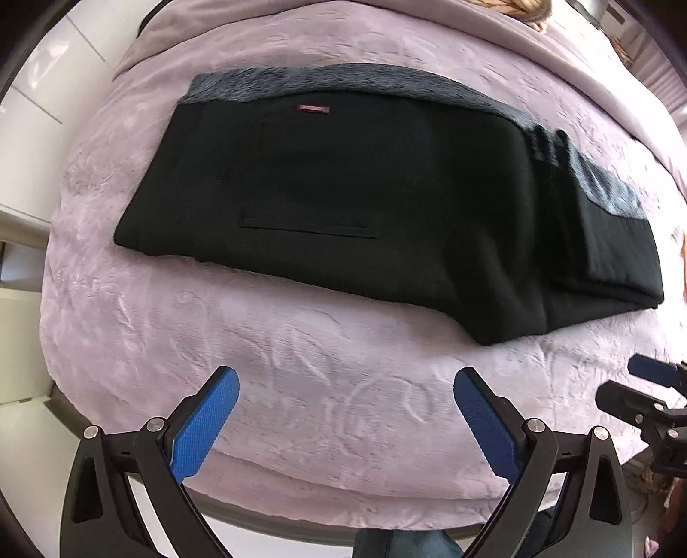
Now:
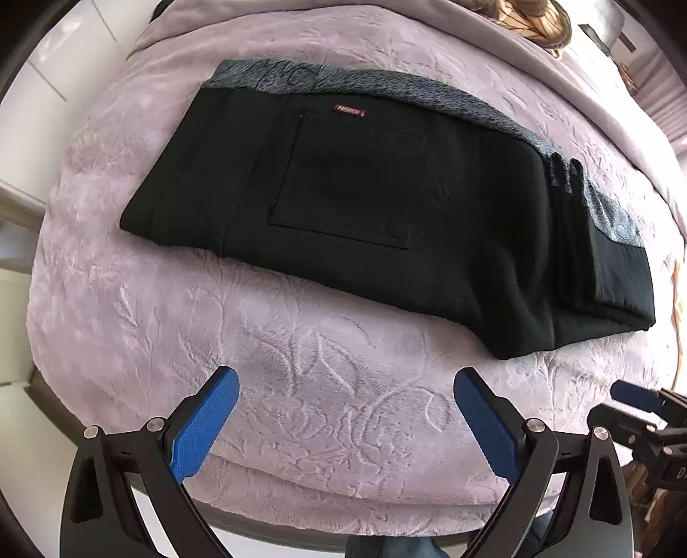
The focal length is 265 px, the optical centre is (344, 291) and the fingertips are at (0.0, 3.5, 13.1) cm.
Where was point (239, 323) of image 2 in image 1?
[221, 322]
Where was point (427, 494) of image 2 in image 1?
[414, 486]
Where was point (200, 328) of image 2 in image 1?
[188, 328]
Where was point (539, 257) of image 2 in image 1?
[524, 237]
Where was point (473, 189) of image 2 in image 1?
[445, 171]
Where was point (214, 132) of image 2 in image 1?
[190, 146]
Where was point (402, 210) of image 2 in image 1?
[368, 200]
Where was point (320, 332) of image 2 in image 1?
[294, 326]
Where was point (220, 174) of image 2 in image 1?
[196, 185]
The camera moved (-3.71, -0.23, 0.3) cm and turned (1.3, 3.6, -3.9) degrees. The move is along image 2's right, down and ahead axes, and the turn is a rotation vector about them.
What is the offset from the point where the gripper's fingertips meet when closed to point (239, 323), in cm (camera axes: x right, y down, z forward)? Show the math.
In image 1: (221, 322)
Lens distortion: too large to triangulate
Depth ≈ 20.0 cm
Right of the camera ≈ -8.4 cm
Down from the camera ≈ 2.6 cm
Offset = (right, down, depth) - fingertips = (-8.4, 2.6, 20.0) - (0.0, 3.5, 13.1) = (-8.4, -0.9, 6.9) cm
Would the fingertips close on that exact spot? no
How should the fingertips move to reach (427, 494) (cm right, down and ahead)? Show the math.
In image 1: (414, 486)
Lens distortion: too large to triangulate
Depth ≈ 18.4 cm
Right of the camera ≈ 7.8 cm
Down from the camera ≈ 18.9 cm
Offset = (right, down, depth) - fingertips = (7.8, 18.9, 18.4) - (0.0, 3.5, 13.1) = (7.8, 15.4, 5.3) cm
Would the fingertips close on that exact spot? no
